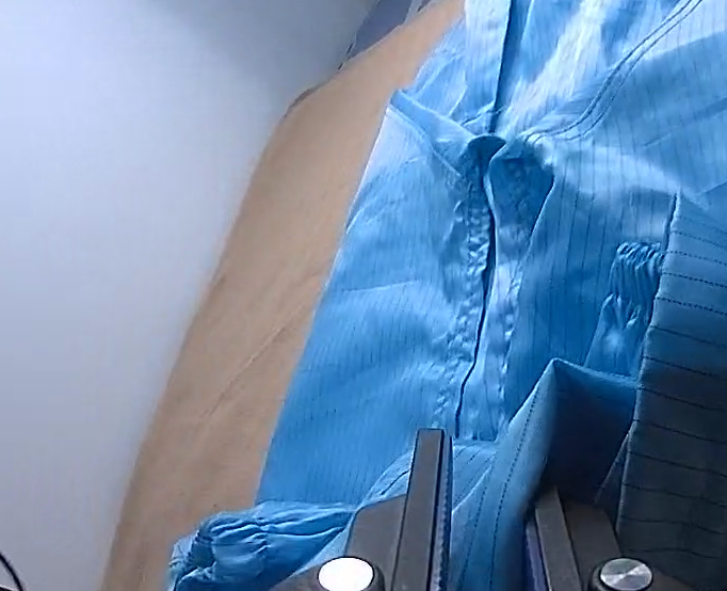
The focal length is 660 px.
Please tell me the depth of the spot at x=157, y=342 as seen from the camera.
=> 57.7 cm.
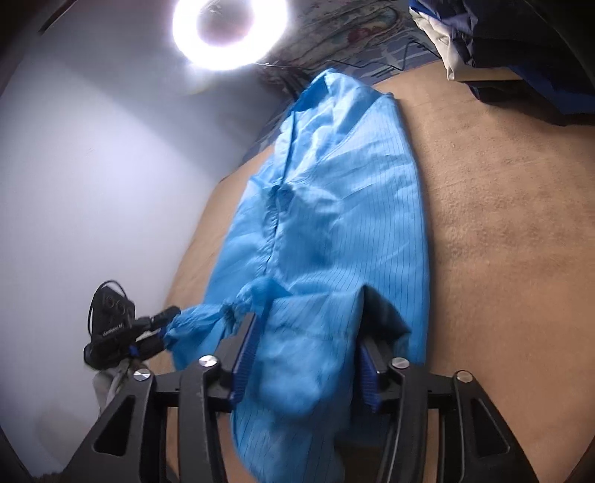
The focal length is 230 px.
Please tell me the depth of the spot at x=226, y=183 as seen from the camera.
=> 62.1 cm.
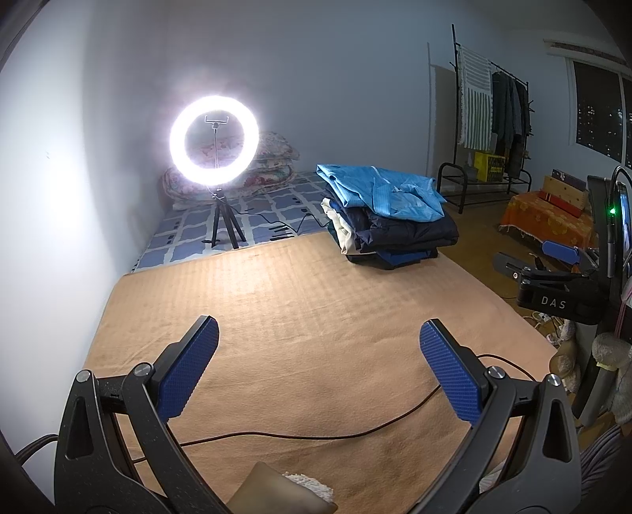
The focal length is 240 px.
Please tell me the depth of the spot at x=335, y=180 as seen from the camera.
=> 64.1 cm.
